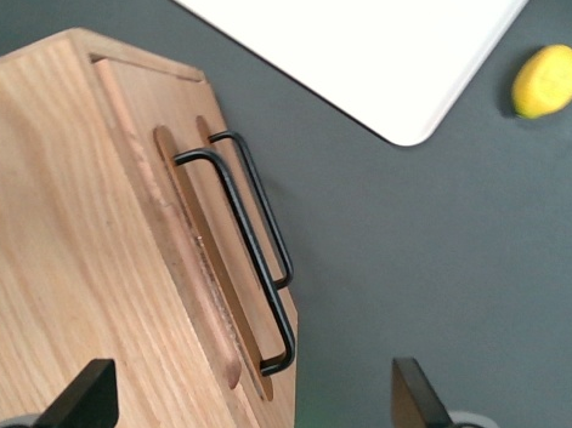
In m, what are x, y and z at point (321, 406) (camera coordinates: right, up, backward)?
(0.049, -0.271, -0.660)

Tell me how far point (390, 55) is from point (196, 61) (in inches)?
9.08

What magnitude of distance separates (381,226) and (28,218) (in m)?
0.428

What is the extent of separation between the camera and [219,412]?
0.908 feet

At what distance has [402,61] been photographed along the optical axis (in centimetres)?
54.4

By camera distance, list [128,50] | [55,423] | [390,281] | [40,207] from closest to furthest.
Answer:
1. [55,423]
2. [40,207]
3. [128,50]
4. [390,281]

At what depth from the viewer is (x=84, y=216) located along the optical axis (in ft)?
0.838

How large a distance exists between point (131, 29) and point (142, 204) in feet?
1.262

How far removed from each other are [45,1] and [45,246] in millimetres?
430

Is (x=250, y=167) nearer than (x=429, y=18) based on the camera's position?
Yes

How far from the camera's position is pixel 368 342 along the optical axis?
63.3 cm

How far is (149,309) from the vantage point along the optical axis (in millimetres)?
265

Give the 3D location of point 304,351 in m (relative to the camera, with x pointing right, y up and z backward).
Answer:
(0.025, -0.187, -0.642)

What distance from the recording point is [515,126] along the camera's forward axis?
1.824 feet

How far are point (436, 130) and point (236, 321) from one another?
0.365m

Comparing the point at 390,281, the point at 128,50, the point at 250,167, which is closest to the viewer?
the point at 128,50

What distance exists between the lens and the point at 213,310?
0.990ft

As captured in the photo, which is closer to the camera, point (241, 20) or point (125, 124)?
point (125, 124)

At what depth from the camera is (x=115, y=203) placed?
0.253m

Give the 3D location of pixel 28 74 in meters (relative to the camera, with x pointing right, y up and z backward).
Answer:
(-0.134, 0.073, -0.239)

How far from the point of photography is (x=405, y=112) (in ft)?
1.827

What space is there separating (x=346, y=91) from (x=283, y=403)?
35.5 cm

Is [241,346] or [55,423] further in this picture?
[241,346]
